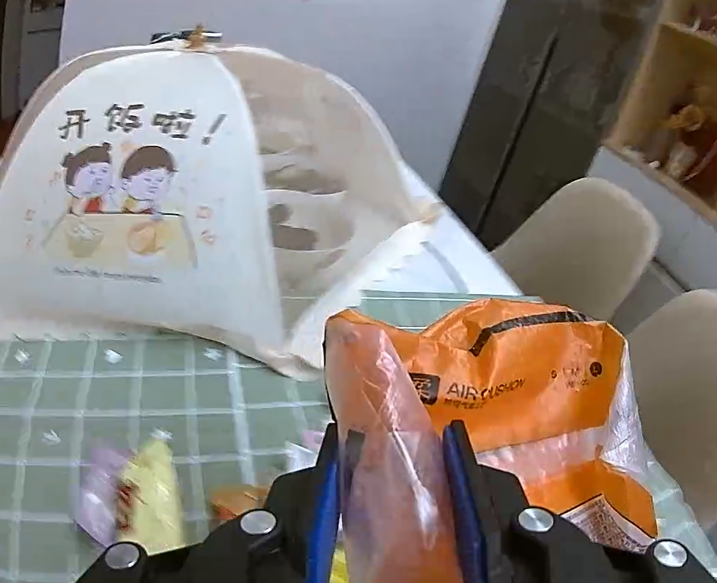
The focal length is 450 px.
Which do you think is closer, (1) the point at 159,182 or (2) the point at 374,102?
(1) the point at 159,182

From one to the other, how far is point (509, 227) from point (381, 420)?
5.572 ft

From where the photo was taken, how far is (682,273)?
3.109ft

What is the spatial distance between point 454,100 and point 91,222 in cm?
187.4

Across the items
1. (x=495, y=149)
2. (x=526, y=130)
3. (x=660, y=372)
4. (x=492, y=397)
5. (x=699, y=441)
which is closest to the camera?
(x=492, y=397)

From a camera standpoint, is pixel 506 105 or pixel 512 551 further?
pixel 506 105

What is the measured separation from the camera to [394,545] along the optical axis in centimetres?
8.6

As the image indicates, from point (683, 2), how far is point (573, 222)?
2.763 feet

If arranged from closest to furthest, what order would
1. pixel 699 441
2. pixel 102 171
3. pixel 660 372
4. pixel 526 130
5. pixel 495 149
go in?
1. pixel 102 171
2. pixel 699 441
3. pixel 660 372
4. pixel 526 130
5. pixel 495 149

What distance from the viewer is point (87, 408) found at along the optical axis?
319mm

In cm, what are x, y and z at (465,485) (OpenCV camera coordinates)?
(2.2, 4.0, 8.5)

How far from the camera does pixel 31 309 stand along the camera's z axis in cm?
36.5

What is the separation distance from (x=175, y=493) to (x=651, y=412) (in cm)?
85.1

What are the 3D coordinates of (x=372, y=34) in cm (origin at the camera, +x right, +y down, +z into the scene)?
(4.1, -107.0, 165.5)

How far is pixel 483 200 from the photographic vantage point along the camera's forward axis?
181.7cm

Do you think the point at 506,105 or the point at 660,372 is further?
the point at 506,105

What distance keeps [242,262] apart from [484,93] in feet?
5.778

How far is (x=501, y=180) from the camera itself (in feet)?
5.586

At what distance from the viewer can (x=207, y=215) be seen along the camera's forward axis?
1.280 feet

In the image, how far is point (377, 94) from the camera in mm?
1834

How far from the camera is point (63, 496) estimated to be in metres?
0.252

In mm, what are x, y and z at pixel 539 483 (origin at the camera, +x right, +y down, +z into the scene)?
(61, 64, 133)

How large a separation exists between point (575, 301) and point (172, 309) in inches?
37.42
